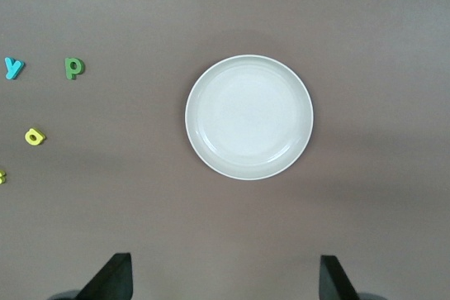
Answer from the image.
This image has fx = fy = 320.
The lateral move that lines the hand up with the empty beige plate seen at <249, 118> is 1.4 cm right.
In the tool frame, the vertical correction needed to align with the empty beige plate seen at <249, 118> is 6.2 cm up.
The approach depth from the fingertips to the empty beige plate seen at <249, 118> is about 36.1 cm.
